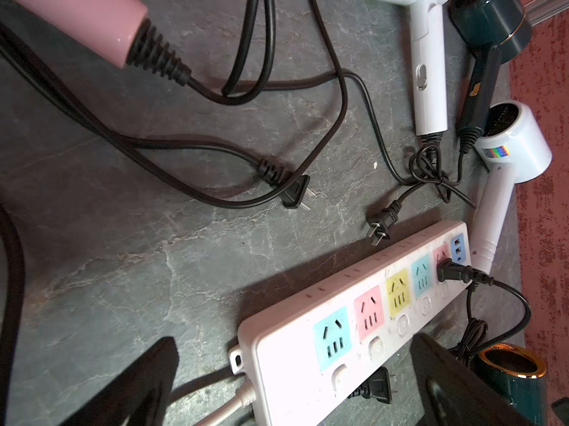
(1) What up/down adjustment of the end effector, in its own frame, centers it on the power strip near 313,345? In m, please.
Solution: Down by 0.066 m
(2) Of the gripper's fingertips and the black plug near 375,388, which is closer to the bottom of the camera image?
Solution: The black plug near 375,388
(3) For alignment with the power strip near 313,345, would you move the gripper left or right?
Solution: Right
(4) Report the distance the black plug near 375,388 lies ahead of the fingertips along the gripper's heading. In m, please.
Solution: 0.068 m
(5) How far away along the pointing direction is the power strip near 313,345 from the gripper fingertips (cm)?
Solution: 4.8 cm
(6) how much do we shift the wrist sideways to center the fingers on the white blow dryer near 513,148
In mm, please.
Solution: Right by 313 mm
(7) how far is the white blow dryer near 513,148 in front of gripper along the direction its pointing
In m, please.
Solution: 0.279 m
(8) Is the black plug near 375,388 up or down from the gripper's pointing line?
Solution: Down
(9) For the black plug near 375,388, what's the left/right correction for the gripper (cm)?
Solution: Right by 7.7 cm
